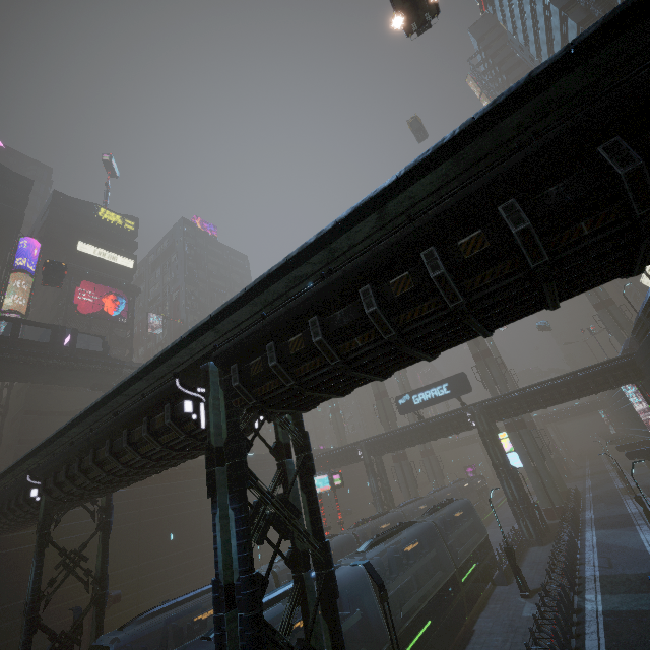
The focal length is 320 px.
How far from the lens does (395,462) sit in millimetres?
45625

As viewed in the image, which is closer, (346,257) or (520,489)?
(346,257)

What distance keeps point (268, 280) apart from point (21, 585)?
102ft

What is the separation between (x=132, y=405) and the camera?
11.0 meters

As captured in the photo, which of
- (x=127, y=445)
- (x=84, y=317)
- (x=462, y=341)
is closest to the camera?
(x=462, y=341)

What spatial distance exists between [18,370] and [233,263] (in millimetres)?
49228

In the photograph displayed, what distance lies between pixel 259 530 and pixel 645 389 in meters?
34.6

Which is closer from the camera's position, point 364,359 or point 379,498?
point 364,359

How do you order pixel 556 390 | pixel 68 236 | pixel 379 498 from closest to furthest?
1. pixel 556 390
2. pixel 379 498
3. pixel 68 236

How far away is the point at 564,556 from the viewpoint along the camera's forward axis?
20.1m

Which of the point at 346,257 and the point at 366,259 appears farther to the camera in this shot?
the point at 346,257

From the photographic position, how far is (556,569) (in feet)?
64.9

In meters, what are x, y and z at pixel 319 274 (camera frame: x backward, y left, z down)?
(-7.20, 0.12, -1.11)

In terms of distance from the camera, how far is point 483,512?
4678 cm

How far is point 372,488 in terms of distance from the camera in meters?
36.8

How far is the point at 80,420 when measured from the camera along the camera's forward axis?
11.9 metres

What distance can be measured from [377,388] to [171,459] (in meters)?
40.9

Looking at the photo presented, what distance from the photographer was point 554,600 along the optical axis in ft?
51.0

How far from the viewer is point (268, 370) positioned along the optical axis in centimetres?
780

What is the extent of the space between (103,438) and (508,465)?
1245 inches

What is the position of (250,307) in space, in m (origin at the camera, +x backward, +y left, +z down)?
(-7.73, 1.78, -0.42)

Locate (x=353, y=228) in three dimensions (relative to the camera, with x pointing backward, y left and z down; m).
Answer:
(-6.08, -0.54, -1.82)

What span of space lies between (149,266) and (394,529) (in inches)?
2768
